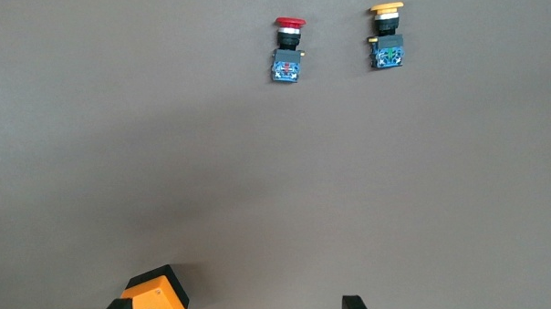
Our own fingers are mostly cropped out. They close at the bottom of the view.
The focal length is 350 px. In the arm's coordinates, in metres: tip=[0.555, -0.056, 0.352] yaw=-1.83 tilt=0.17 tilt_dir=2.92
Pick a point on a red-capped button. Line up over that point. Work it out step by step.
Red-capped button: pixel (286, 22)
Where the gripper would land: (249, 145)
Offset right in the image ~ 0.050 m
Offset up in the image ~ 0.160 m
Image right, in the arm's axes = (cos(yaw), sin(yaw)) = (cos(-1.83), sin(-1.83)) = (-0.256, -0.967)
Image up, in the arm's axes = (-sin(yaw), cos(yaw)) = (0.967, -0.256)
Move = offset right * image right + offset up * image up = 0.050 * (-0.256, -0.967) + 0.160 * (0.967, -0.256) = (0.142, -0.089) m
Target = tip + move = (0.555, -0.056) + (0.142, -0.089) = (0.697, -0.145) m
Distance to move = sqrt(0.142**2 + (-0.089)**2) = 0.168 m
Lined up already (within 0.02 m)? 0.168 >= 0.02, so no
